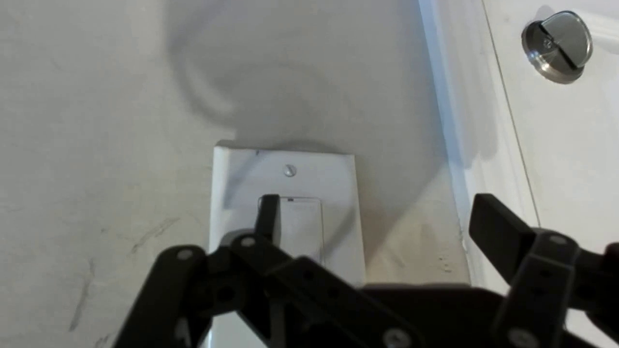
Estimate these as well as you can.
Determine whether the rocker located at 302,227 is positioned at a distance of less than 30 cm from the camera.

Yes.

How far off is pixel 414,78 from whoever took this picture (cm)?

24.3 cm.

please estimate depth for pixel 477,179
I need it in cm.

21.9 cm.

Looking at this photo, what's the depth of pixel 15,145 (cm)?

16.4 cm.

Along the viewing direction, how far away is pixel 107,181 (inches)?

6.6 in.

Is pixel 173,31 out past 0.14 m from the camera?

Yes.

